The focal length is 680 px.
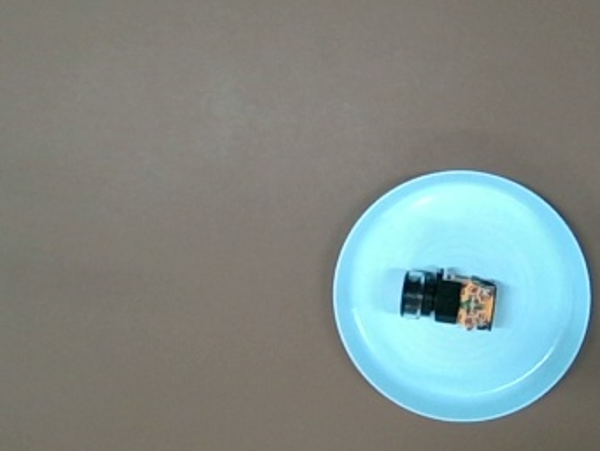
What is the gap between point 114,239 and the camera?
1.889ft

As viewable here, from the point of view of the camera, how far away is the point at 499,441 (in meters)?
0.504

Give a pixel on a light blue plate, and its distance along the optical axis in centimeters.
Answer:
[458,376], 50.4 centimeters

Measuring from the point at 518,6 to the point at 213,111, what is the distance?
0.795 feet

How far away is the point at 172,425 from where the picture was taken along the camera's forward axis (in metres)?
0.575

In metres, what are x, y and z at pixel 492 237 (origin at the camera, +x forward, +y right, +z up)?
(0.488, 0.141, -0.009)

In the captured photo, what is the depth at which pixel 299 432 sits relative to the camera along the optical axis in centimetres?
54.6

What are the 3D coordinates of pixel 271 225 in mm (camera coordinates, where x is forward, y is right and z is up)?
(539, -22, 0)

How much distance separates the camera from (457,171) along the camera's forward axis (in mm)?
479

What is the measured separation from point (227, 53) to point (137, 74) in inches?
3.03

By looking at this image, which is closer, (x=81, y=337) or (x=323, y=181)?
(x=323, y=181)

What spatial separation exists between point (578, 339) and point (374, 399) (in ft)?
0.531

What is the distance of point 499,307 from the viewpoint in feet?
1.615

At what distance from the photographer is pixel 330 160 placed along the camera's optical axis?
1.713ft

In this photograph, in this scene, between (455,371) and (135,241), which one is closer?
(455,371)

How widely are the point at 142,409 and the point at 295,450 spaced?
0.135 meters

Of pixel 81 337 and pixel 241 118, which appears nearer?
pixel 241 118

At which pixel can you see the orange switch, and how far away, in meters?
(453, 302), 0.472 meters

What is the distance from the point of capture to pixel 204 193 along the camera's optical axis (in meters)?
0.552
